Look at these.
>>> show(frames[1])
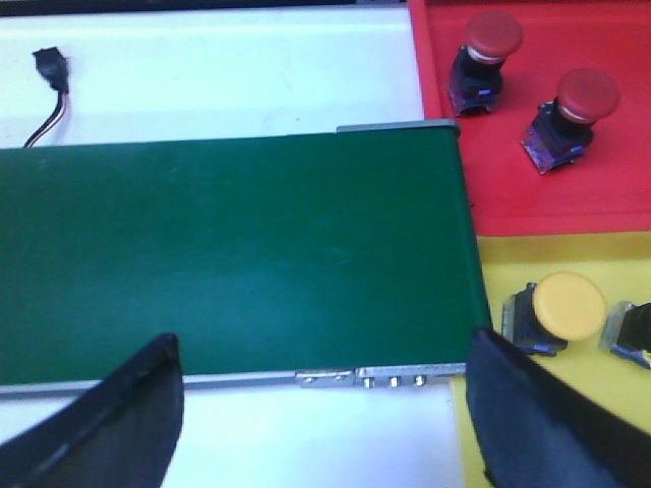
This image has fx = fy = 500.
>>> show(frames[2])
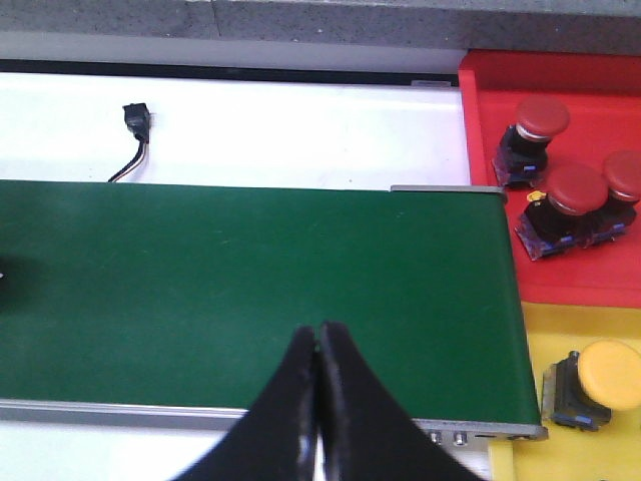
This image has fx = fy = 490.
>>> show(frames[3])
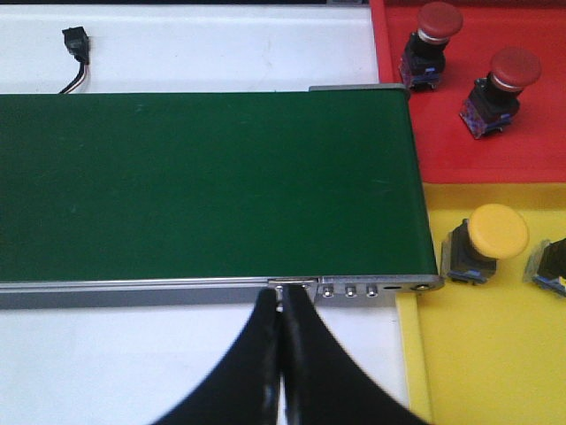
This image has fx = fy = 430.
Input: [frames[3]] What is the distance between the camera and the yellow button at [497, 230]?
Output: 28.3 centimetres
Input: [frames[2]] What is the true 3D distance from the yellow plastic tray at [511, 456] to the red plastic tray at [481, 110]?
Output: 29.9 centimetres
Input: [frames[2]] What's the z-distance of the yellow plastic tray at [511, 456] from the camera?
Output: 28.9 centimetres
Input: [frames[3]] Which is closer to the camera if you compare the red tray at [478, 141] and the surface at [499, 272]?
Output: the surface at [499, 272]
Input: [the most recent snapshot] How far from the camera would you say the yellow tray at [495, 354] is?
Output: 32.0 centimetres
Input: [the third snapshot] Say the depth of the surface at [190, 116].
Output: 33.1 centimetres
